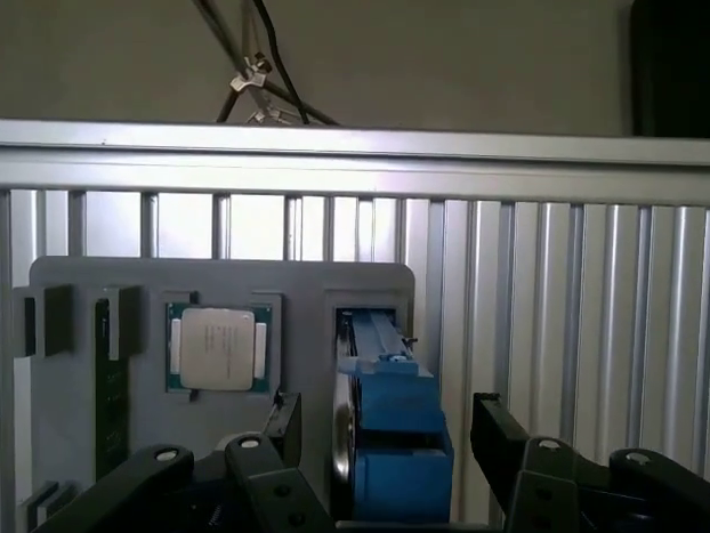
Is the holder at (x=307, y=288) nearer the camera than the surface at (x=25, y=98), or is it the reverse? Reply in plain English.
Of the holder at (x=307, y=288) and the surface at (x=25, y=98), the one in front from the camera's view is the holder at (x=307, y=288).
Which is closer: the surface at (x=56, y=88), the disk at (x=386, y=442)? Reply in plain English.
Comparing the surface at (x=56, y=88) with the disk at (x=386, y=442), the nearer to the camera is the disk at (x=386, y=442).
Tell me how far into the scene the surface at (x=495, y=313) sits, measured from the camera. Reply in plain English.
From the lens, the surface at (x=495, y=313) is about 10.0 inches away.
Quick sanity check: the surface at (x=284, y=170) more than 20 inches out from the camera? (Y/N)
N
